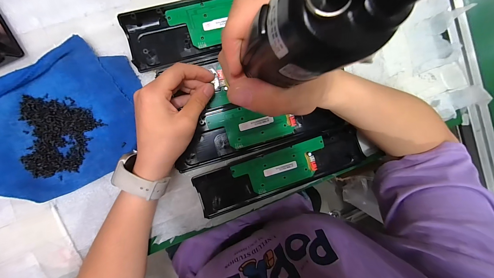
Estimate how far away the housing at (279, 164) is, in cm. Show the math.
Endpoints: (200, 198), (358, 143)
Physical size ≈ 23.9 cm
Size in pixels = √((358 − 200)² + (198 − 143)²) = 167 px
Focal length ≈ 220 px
Distance = focal length × physical size / size in pixels = 220 × 23.9 / 167 = 31.5 cm
